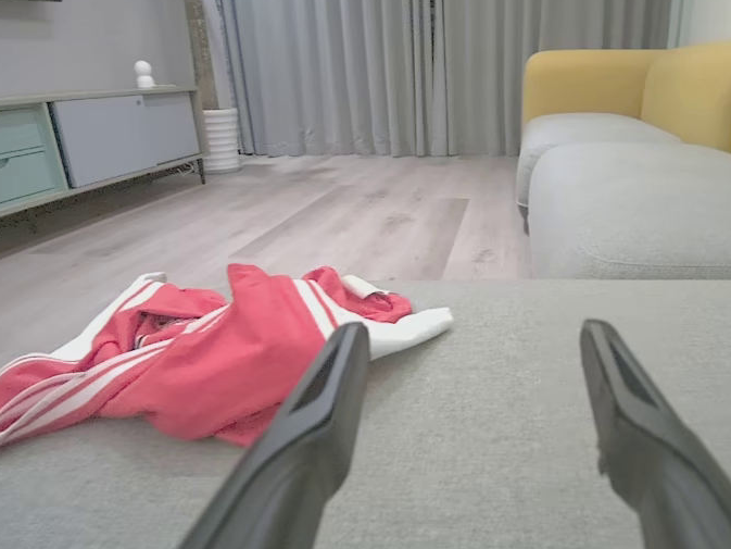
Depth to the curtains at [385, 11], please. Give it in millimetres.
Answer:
Approx. 3642 mm
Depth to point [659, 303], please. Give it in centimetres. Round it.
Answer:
Approx. 40 cm
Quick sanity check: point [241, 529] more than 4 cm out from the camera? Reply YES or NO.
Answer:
YES
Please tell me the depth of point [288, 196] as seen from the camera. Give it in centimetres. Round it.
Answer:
Approx. 278 cm
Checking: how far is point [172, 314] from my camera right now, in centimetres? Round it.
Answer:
Approx. 38 cm
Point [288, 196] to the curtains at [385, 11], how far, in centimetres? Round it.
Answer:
Approx. 170 cm
